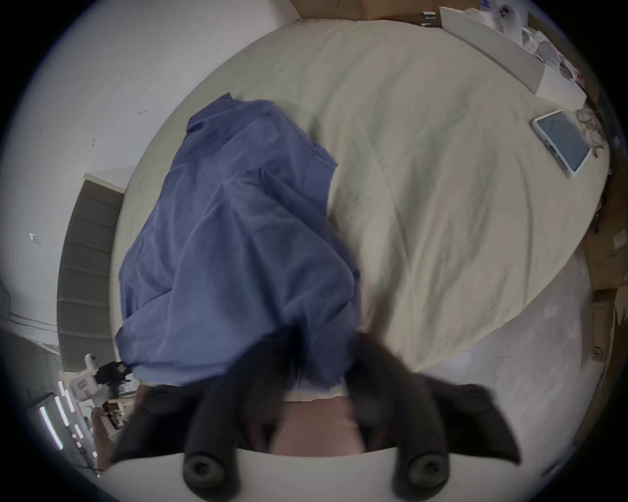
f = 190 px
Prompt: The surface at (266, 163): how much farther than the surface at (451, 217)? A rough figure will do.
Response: 5 cm

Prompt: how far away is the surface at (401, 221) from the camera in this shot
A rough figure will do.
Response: 12 cm

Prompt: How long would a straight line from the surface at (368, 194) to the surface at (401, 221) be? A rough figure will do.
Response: 3 cm

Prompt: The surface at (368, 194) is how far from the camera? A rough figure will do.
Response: 13 cm

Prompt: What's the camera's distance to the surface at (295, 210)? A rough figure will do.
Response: 14 cm

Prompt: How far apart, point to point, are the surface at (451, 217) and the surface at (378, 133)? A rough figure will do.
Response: 9 cm

